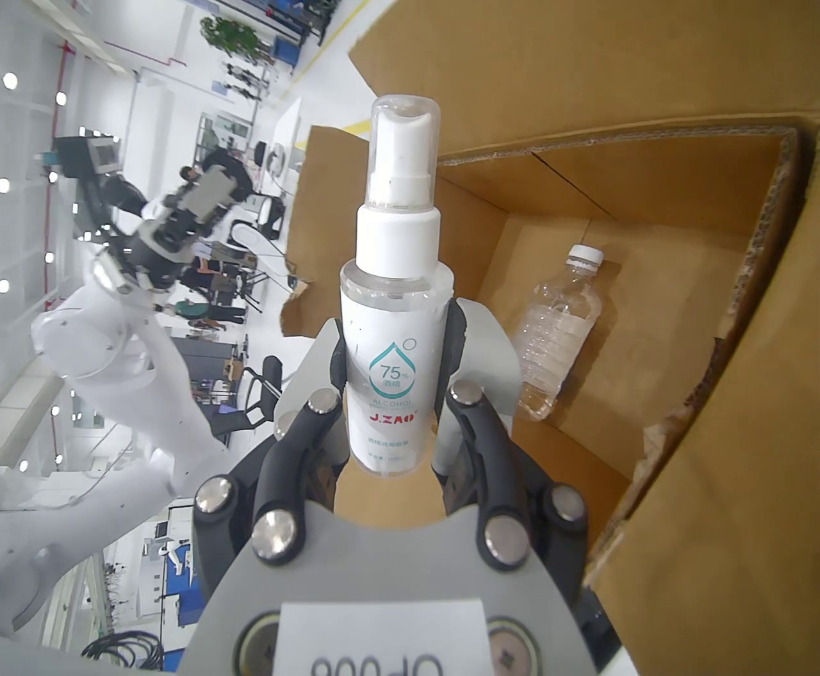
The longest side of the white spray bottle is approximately 14 cm.
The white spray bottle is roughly 4 cm across.
